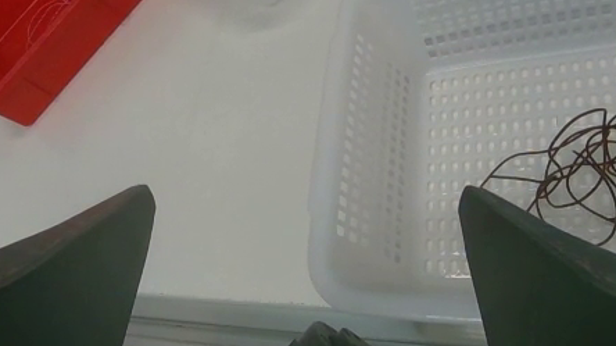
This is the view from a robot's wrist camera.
sideways offset of the white perforated basket located at 468,52 from fingertips = right by 140 mm
the white perforated basket located at 468,52 forward distance from tips along the gripper's axis = 264 mm
